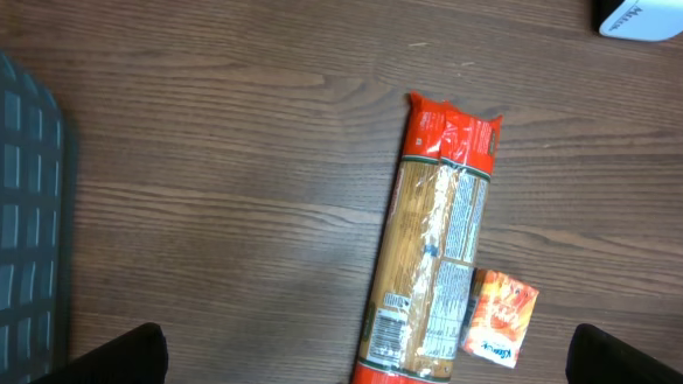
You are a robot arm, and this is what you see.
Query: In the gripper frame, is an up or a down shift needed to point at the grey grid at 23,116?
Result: up
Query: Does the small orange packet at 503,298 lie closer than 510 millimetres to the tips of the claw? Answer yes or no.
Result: yes
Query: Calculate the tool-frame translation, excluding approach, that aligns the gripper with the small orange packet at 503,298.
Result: right: 125 millimetres / down: 143 millimetres
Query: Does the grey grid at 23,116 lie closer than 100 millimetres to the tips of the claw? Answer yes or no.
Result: no
